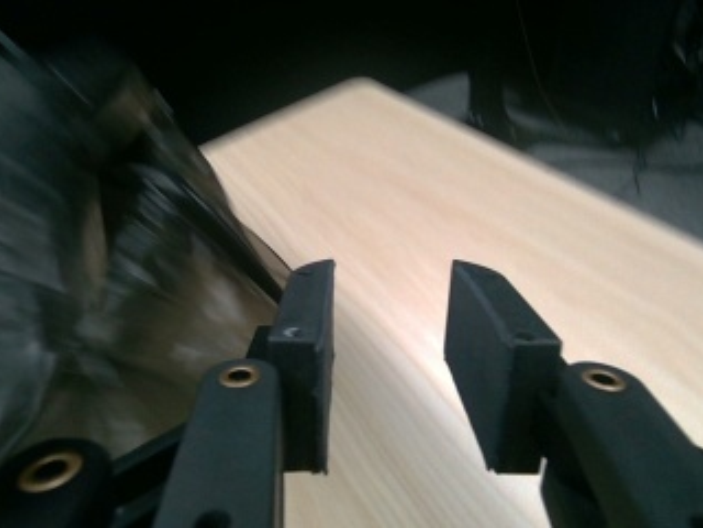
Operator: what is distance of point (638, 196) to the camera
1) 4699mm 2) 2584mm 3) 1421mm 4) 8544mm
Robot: 3
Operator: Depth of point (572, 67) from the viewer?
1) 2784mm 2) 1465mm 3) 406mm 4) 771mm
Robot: 2
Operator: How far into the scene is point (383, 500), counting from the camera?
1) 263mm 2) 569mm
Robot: 1
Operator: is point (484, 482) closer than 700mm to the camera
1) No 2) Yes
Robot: 2
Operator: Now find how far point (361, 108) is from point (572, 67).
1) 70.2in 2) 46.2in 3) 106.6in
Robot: 2
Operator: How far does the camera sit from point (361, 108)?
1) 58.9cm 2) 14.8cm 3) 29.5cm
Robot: 1
